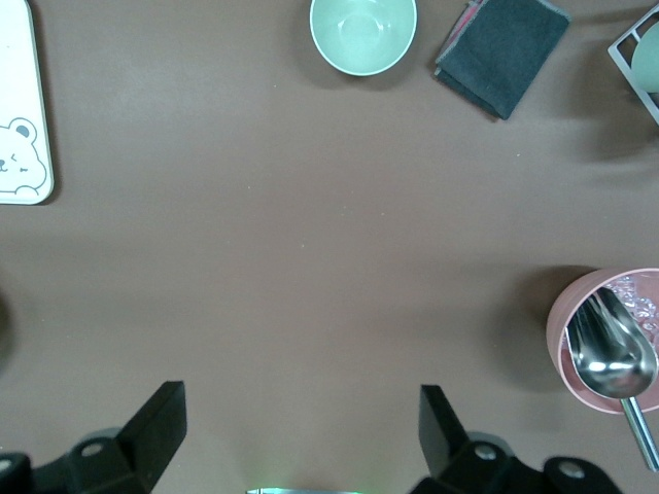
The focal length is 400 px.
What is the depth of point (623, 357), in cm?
50.8
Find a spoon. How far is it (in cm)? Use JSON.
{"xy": [614, 357], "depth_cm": 51.0}
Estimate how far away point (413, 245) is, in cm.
55.2
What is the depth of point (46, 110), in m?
0.512
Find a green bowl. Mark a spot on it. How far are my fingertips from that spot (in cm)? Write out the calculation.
Where the fingertips would meet: pixel (305, 393), depth ≈ 16.4 cm
Green bowl: pixel (362, 36), depth ≈ 48.3 cm
Forward = object depth - fingertip depth = 48.3 - 16.4 = 31.9 cm
Right of the fingertips ≈ 4.8 cm
Down from the fingertips ≈ -31.9 cm
Straight-line distance = √(forward² + right² + down²) = √(31.9² + 4.8² + (-31.9)²) = 45.4 cm
